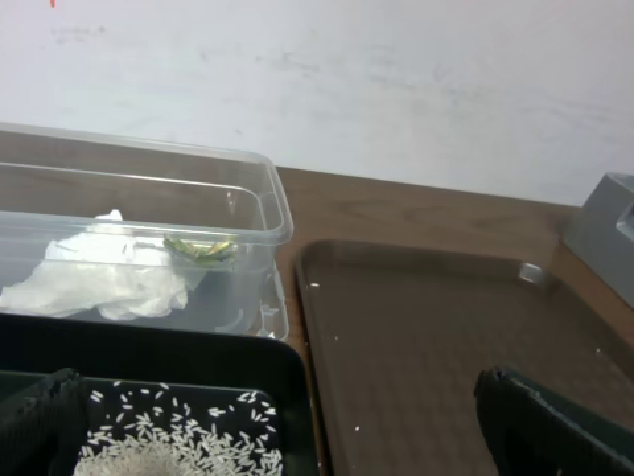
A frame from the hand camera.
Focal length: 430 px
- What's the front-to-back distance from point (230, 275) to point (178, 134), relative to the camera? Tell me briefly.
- Depth difference is 27 centimetres.
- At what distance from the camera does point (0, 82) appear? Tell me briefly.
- Somewhere near 48 centimetres.
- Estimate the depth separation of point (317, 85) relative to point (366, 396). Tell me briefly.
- 25 centimetres, approximately.
